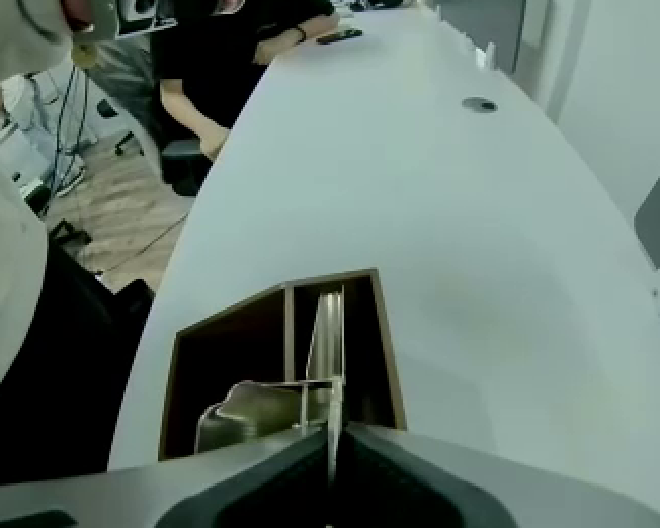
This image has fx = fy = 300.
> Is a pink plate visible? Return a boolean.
false
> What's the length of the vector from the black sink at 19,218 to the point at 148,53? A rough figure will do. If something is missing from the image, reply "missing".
missing
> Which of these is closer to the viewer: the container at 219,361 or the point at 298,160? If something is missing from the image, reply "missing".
The container at 219,361 is nearer the lens.
